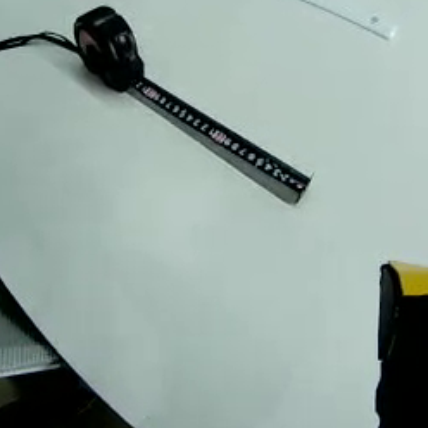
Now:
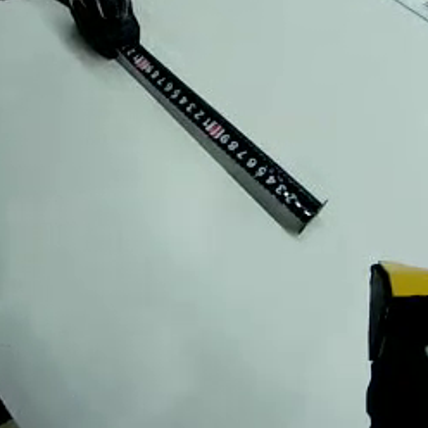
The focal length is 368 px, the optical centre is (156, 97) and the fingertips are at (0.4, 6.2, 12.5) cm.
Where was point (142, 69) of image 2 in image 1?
[151, 98]
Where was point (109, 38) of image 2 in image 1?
[120, 75]
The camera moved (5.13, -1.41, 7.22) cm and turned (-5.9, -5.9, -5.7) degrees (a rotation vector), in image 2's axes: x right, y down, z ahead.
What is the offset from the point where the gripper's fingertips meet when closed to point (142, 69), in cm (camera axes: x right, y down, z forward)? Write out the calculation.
In image 1: (151, 98)
Lens distortion: small
Without the rotation = (151, 98) rotated by (5.9, 5.9, 5.7) degrees = (191, 61)
Shift in x = 191 - 142 = 49 px
Pixels from centre = 191 - 156 = 35 px
Depth = (focal length * move right - pixels from centre * move ahead) / shift = (368 * 5.13 - 35 * 7.22) / 49 = (1887.84 - 252.7) / 49 = 1635.14 / 49 = 33.4 cm
Right of the camera = (x - centre x) * depth / focal length = (142 - 156) * 33.4 / 368 = -1.3 cm
Down from the camera = (y - centre y) * depth / focal length = (69 - 97) * 33.4 / 368 = -2.5 cm
Offset = (right, down, depth) - fingertips = (-1.3, -2.5, 33.4) - (0.4, 6.2, 12.5) = (-1.7, -8.7, 20.9) cm
Is that point where the fingertips would close? no
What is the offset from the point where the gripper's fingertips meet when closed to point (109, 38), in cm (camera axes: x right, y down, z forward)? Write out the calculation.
In image 1: (120, 75)
Lens distortion: small
Without the rotation = (120, 75) rotated by (5.9, 5.9, 5.7) degrees = (162, 35)
Shift in x = 162 - 109 = 53 px
Pixels from centre = 162 - 156 = 6 px
Depth = (focal length * move right - pixels from centre * move ahead) / shift = (368 * 5.13 - 6 * 7.22) / 53 = (1887.84 - 43.32) / 53 = 1844.52 / 53 = 34.8 cm
Right of the camera = (x - centre x) * depth / focal length = (109 - 156) * 34.8 / 368 = -4.4 cm
Down from the camera = (y - centre y) * depth / focal length = (38 - 97) * 34.8 / 368 = -5.6 cm
Offset = (right, down, depth) - fingertips = (-4.4, -5.6, 34.8) - (0.4, 6.2, 12.5) = (-4.8, -11.8, 22.3) cm
Is that point where the fingertips would close? no
